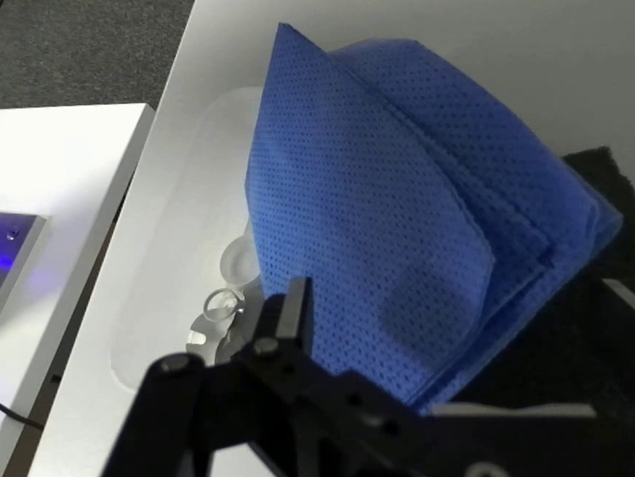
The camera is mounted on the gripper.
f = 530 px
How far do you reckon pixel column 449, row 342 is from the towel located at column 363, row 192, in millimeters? roughly 75 mm
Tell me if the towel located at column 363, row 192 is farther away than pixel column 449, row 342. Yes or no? Yes
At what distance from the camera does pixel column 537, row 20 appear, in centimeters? About 31.3 cm.
